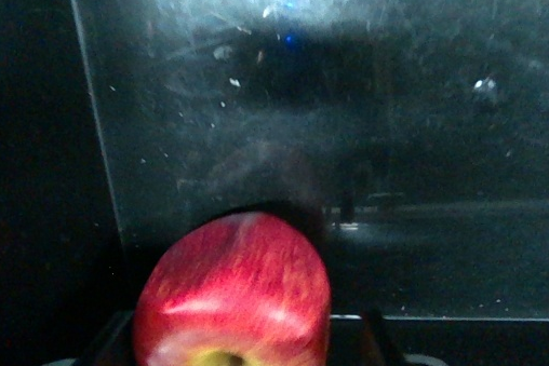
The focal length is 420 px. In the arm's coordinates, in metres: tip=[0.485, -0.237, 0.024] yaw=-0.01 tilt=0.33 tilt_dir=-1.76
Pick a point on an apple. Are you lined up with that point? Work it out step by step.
Apple: at (231, 324)
Spot straight below the gripper: (250, 322)
Gap right in the image ≈ -0.001 m
Gap up in the image ≈ 0.028 m
Image right, in the arm's axes = (cos(yaw), sin(yaw)) = (cos(-0.01), sin(-0.01)) = (1.000, -0.010)
Image up, in the arm's axes = (-sin(yaw), cos(yaw)) = (0.010, 1.000)
Move = gap right * image right + gap up * image up = -0.001 * (1.000, -0.010) + 0.028 * (0.010, 1.000) = (-0.001, 0.028) m
Goal = tip + move = (0.485, -0.237) + (-0.001, 0.028) = (0.484, -0.209) m
Distance to move = sqrt((-0.001)^2 + 0.028^2) = 0.028 m
Lined up (within 0.02 m)? 0.028 >= 0.02, so no
